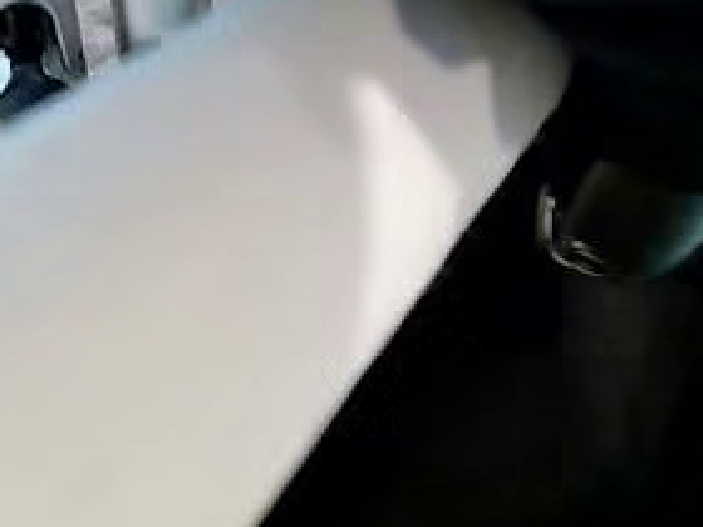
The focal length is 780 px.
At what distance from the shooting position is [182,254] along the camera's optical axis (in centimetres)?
6.2

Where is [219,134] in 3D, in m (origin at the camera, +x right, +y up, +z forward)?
(-0.011, 0.011, 0.065)

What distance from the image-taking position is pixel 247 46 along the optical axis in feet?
0.221

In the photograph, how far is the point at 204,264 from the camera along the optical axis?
62 millimetres

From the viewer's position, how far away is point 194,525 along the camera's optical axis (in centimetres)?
5.9

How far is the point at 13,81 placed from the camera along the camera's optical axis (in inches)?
4.99

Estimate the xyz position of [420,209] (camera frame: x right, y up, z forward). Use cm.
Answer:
(0.6, 0.5, 7.2)

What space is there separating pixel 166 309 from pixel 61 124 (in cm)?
1.7

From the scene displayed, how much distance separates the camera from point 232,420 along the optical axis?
0.061 metres

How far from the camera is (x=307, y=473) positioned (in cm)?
13.5

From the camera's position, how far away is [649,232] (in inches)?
3.80

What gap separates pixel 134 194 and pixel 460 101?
32mm

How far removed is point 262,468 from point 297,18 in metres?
0.039

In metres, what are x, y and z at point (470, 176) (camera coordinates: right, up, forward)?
(0.011, 0.008, 0.075)

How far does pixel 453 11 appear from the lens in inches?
2.91

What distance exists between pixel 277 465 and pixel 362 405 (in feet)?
0.259

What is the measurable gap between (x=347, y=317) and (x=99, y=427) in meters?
0.022

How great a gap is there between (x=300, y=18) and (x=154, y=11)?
0.080m
